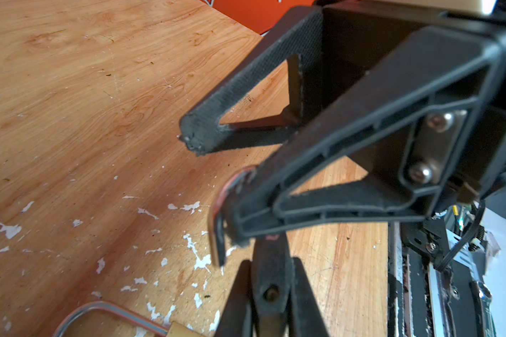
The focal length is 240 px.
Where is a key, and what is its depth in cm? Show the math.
Location: (270, 281)
Opposite edges: (252, 294), (289, 294)
Span in pixels = 289 - 252 = 37 px
Actual span ≈ 1.1 cm
Depth = focal length * actual span / span in pixels = 240 * 1.1 / 37 = 7.1 cm
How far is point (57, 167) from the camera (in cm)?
24.2
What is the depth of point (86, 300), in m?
0.187
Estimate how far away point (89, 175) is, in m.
0.247
